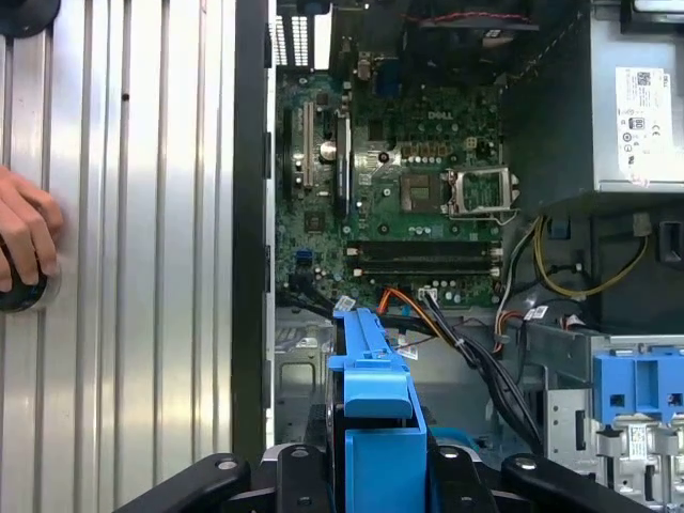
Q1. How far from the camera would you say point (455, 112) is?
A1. Around 449 mm

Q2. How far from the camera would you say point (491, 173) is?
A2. Around 447 mm

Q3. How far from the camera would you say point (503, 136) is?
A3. Around 453 mm

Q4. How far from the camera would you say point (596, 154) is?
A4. Around 309 mm

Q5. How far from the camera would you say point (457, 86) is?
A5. Around 404 mm

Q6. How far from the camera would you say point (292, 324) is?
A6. Around 437 mm

